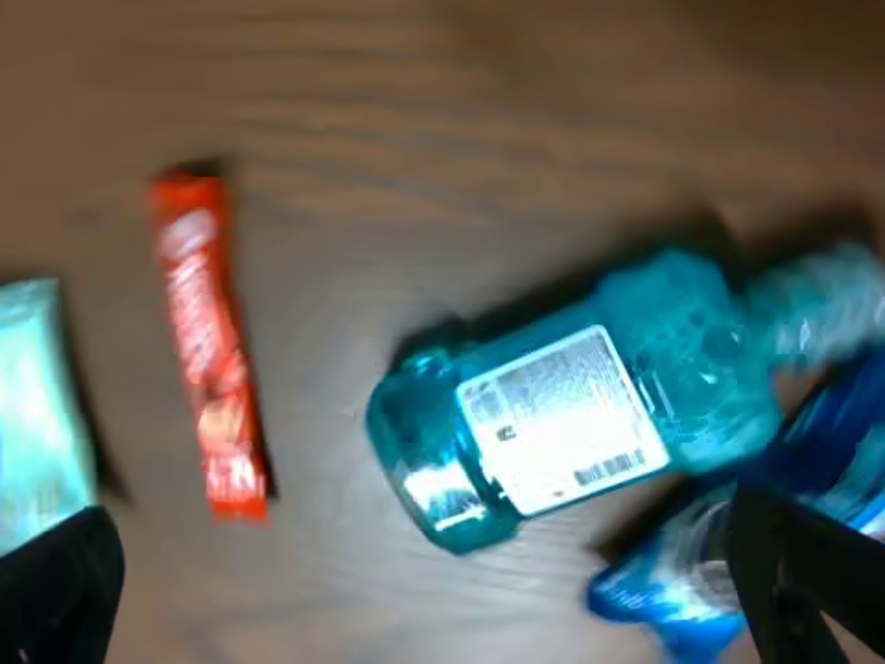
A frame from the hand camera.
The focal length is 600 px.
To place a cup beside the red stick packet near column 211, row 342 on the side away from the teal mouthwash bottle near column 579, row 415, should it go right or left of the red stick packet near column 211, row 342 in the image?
left

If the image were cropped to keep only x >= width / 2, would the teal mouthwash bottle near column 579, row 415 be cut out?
no

